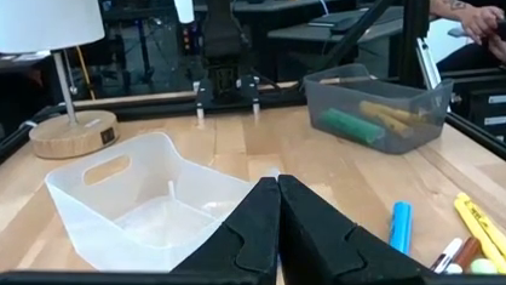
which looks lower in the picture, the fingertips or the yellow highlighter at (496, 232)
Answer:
The yellow highlighter at (496, 232).
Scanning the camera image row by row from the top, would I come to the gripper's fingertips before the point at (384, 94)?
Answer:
No.
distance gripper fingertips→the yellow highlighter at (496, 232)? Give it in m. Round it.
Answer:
0.35 m.
